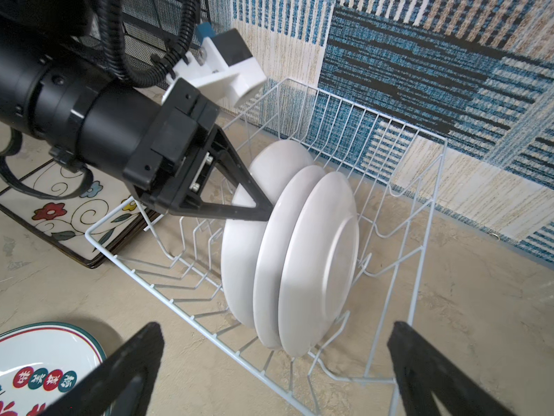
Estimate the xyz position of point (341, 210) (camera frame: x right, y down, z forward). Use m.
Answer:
(0.066, 0.003, 0.241)

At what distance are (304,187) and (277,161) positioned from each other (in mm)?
37

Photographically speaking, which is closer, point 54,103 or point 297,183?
point 54,103

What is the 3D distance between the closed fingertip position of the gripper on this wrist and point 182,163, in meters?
0.118

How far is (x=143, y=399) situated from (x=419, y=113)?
19.70 inches

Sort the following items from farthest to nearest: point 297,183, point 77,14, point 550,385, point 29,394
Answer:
point 550,385 > point 29,394 > point 297,183 > point 77,14

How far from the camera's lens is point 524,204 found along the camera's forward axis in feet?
1.357

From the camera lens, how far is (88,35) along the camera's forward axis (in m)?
0.133

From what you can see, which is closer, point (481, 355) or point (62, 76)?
point (62, 76)

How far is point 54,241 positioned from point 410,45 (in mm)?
592

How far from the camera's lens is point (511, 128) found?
36.2 cm

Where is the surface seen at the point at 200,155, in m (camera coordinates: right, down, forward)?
(-0.054, -0.034, 0.164)

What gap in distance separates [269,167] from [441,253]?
1.226 feet

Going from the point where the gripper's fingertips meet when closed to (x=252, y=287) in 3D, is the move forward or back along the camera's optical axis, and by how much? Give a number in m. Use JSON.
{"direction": "forward", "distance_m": 0.114}

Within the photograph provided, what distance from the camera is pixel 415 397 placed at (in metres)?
0.082

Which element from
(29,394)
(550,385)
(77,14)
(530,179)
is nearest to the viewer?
(77,14)

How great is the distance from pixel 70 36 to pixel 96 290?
1.047 feet

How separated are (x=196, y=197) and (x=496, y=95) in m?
0.453

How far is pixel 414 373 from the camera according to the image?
82mm

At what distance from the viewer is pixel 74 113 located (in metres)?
0.132

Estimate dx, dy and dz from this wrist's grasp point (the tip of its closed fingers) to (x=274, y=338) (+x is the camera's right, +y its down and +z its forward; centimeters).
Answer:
(-0.3, 6.6, 12.8)

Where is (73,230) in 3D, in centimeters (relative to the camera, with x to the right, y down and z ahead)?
(-29.9, 3.1, 34.2)

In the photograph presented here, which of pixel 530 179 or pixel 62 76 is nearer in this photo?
pixel 62 76

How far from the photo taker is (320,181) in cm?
22.6

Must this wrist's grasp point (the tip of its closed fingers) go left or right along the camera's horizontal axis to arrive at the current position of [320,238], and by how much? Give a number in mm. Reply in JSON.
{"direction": "right", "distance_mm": 39}

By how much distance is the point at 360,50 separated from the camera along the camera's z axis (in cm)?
40.4

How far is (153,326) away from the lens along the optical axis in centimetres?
9.1
